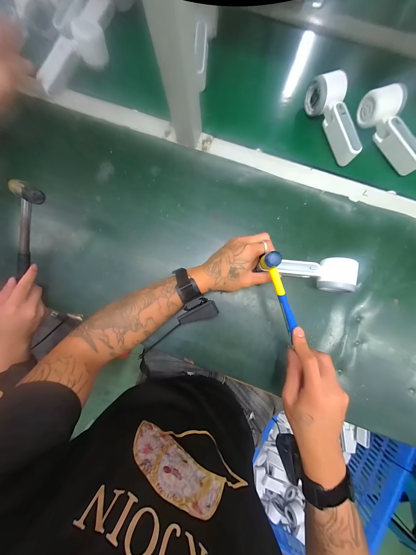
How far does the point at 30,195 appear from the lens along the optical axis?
29.3 centimetres

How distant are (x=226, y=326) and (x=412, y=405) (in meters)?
0.361

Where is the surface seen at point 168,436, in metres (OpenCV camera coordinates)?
(-0.056, 0.226, 0.276)

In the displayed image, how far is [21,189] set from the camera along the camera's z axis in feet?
0.972

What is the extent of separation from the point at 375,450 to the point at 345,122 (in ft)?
3.456

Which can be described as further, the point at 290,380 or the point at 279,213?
the point at 279,213

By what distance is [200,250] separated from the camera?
1.289 feet

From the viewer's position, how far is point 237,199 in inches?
15.61

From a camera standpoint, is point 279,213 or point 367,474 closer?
point 279,213

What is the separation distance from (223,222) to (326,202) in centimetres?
19.9

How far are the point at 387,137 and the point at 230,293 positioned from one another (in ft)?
1.353

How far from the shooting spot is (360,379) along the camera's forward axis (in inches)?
14.13

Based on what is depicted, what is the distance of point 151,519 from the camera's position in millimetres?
172

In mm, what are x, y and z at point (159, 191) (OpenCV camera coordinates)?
(-96, -171, 404)

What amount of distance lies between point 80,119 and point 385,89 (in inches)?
22.78

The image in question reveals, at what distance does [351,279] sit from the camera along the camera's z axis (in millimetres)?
337

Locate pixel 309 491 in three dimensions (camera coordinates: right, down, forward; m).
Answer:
(0.140, 0.294, 0.264)

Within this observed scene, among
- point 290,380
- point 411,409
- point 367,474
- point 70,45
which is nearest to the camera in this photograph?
point 290,380

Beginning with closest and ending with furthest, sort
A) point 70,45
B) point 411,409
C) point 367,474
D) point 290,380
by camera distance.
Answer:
point 290,380
point 411,409
point 70,45
point 367,474

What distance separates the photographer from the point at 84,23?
1.264 ft

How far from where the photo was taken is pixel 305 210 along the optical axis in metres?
0.389

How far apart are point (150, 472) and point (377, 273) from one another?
0.463m

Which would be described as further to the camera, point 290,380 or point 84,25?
point 84,25
